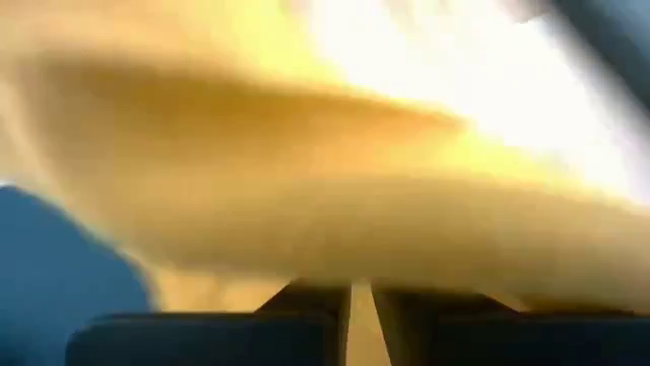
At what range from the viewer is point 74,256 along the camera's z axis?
0.679 ft

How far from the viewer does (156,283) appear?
0.186 m

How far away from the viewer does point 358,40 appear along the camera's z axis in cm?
25.6

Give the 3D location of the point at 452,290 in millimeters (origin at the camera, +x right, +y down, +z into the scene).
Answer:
(26, 22, 67)

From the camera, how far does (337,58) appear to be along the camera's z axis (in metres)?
0.251

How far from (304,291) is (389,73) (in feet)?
0.676

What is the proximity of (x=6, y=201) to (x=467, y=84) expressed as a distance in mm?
336

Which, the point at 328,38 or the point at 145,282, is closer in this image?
the point at 145,282

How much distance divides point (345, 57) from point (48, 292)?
25.2 cm

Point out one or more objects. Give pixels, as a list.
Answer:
- napkin (335, 203)

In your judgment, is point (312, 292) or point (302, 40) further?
point (302, 40)

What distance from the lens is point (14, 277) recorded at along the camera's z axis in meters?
0.206

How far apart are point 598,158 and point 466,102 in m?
0.082

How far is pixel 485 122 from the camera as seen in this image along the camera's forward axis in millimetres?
210

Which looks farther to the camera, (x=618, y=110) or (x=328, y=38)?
(x=328, y=38)

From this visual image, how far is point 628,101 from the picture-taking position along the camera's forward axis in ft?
0.664

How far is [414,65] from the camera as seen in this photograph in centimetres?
23.8

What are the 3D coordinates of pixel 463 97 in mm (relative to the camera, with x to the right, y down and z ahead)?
(93, -59, 221)
